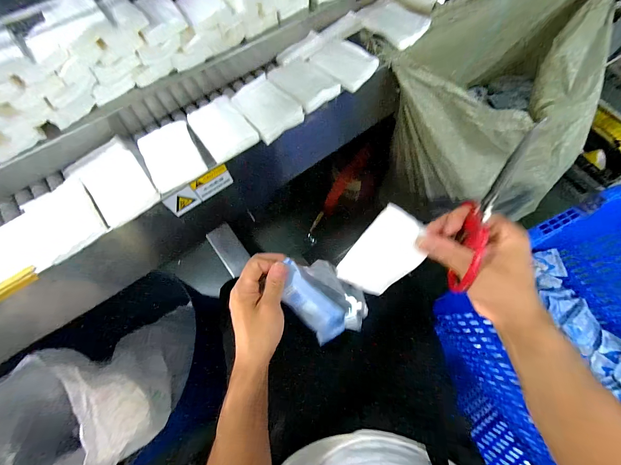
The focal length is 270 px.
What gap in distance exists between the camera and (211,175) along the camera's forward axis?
1.327 feet

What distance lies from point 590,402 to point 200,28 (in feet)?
2.385

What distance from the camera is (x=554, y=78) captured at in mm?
664

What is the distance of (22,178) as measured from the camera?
45.1 cm

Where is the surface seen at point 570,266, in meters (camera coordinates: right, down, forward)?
(0.761, 0.101, 0.794)

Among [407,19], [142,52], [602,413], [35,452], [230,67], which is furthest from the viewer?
[35,452]

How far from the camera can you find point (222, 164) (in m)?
0.401

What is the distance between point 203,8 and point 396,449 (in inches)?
30.09

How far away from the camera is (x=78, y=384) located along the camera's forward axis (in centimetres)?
47.3

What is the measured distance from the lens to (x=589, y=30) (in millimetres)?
675

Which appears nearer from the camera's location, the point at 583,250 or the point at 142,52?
the point at 142,52

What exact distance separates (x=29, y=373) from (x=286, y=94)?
788 millimetres

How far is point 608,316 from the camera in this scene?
749 millimetres

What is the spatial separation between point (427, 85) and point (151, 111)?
52.3 cm

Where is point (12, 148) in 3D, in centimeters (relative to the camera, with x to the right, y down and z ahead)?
(-45.0, -12.6, 40.9)

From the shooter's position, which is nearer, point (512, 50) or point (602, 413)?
point (602, 413)

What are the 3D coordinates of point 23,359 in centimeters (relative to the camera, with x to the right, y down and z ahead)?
(-53.7, 23.8, 50.9)

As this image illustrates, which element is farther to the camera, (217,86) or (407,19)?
(217,86)

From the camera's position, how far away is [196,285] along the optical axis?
1.152 metres

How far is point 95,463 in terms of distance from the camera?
44.3 cm

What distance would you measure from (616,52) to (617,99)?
0.494m

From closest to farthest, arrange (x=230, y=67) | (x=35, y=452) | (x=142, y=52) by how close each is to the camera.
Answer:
1. (x=142, y=52)
2. (x=230, y=67)
3. (x=35, y=452)

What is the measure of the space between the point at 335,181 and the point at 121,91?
886 millimetres
